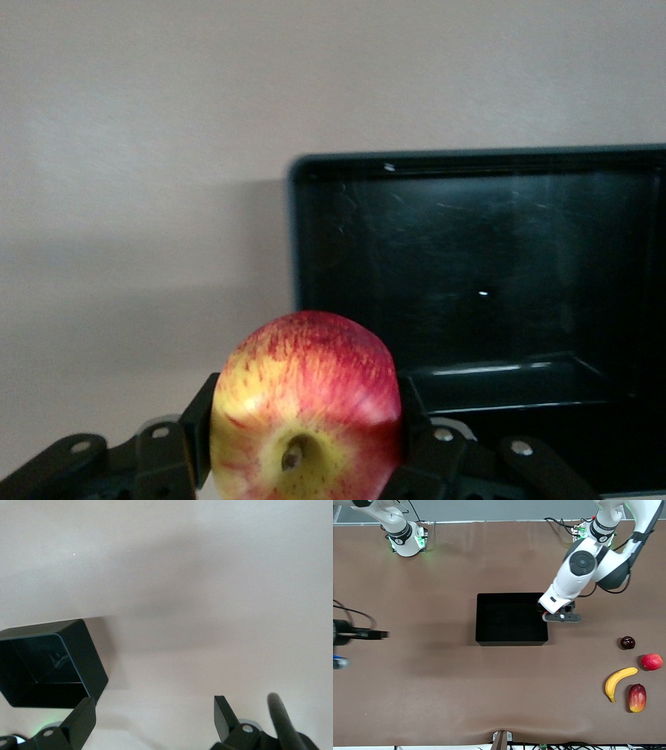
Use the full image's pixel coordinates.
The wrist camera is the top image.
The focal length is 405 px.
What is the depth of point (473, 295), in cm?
35.1
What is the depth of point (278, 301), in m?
0.347
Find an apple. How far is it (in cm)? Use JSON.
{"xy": [306, 404], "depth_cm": 12.5}
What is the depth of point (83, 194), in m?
0.325
